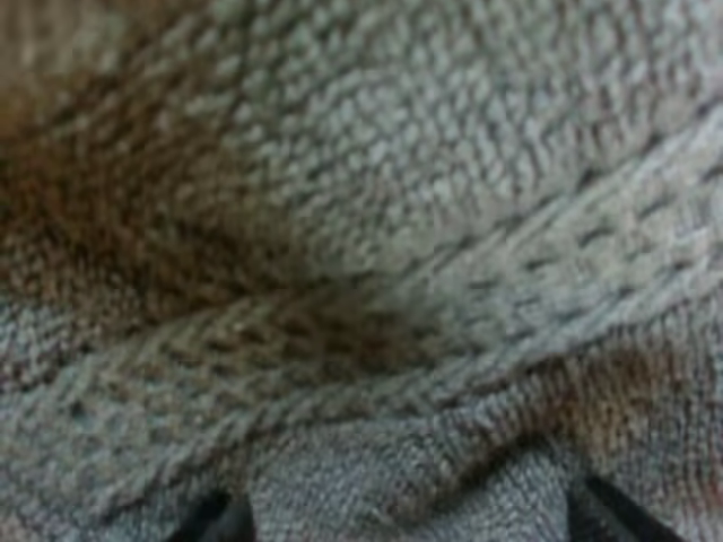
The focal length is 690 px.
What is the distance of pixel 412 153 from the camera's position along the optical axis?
0.103 metres
